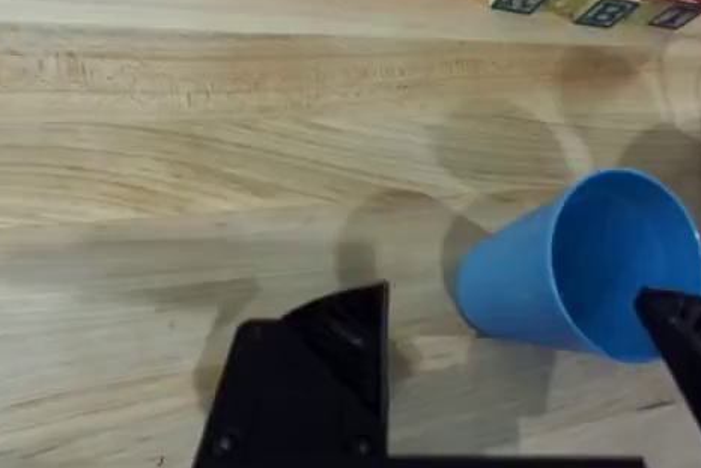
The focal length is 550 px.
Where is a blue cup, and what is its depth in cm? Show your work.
Position in the image: (551, 277)
Opposite edges: (540, 206), (635, 362)
Size in the image = √((635 - 540)² + (362 - 206)²) = 183 px
Physical size ≈ 6.8 cm
Distance = focal length × physical size / size in the image = 550 × 6.8 / 183 = 20.4 cm
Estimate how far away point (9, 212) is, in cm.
23.3
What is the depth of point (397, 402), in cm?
27.6
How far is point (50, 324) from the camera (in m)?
0.232
